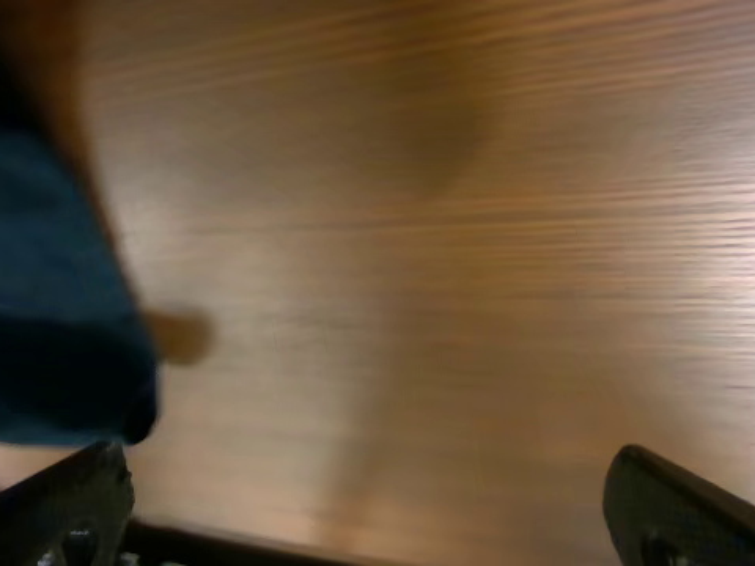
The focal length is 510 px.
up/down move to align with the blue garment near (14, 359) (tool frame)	down: 66 millimetres
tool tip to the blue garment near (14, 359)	229 millimetres
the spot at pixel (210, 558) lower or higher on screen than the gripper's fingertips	lower
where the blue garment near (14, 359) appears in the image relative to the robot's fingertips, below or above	above
